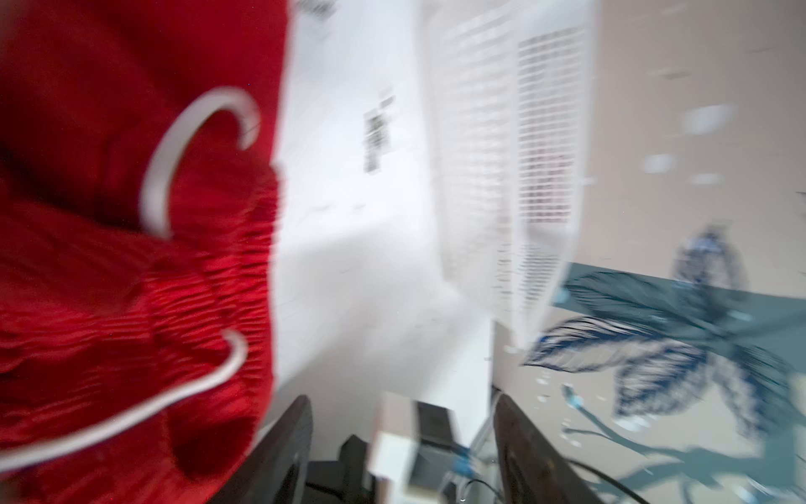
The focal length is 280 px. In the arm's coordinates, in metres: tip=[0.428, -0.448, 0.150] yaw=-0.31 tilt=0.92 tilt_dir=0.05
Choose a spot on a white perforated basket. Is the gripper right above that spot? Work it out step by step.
White perforated basket: pixel (508, 53)
Where the gripper would land: (257, 324)
Error right in the image: about 0.156 m
Error up in the image: about 0.157 m
Image right, in the arm's axes = (cos(yaw), sin(yaw)) = (cos(-0.31), sin(-0.31)) = (0.952, -0.305)
Image up, in the arm's axes = (-sin(yaw), cos(yaw)) = (0.305, 0.952)
Move = error right * image right + error up * image up = 0.156 * (0.952, -0.305) + 0.157 * (0.305, 0.952) = (0.196, 0.102) m
New position = tip + move = (0.428, -0.448) + (0.196, 0.102) = (0.624, -0.346) m
Length of the move = sqrt(0.196^2 + 0.102^2) = 0.221 m
Lined up (within 0.02 m)? 0.221 >= 0.02, so no
